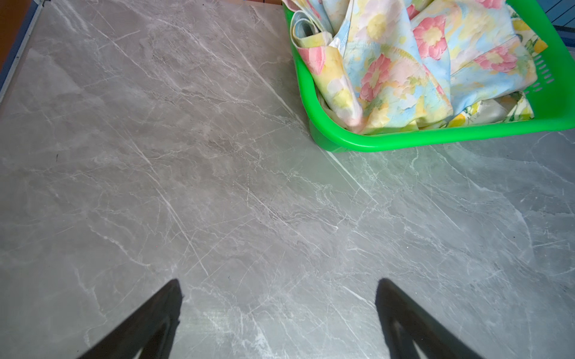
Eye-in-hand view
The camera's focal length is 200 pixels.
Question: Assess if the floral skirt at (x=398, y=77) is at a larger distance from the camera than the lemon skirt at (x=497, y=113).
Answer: no

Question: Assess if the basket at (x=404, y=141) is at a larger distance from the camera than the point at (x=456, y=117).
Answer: no

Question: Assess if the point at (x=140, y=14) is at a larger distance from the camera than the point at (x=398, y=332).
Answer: yes

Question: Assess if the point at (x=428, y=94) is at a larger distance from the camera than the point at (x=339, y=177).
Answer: no

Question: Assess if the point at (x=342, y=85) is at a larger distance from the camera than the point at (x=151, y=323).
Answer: yes

